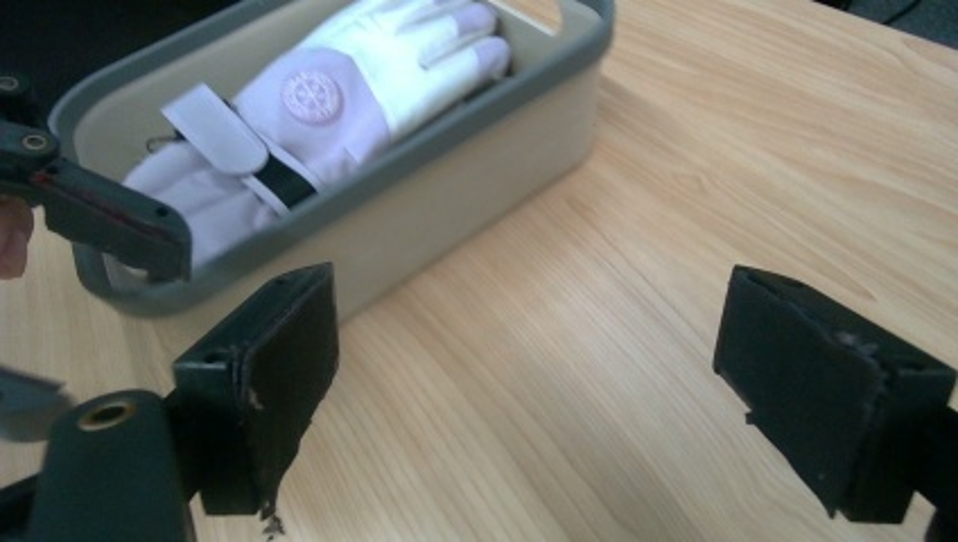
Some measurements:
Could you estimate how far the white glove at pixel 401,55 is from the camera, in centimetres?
Maybe 26.9 centimetres.
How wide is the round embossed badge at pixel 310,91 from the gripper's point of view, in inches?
1.1 inches, roughly.
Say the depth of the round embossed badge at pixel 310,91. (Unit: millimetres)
Looks like 254 millimetres.
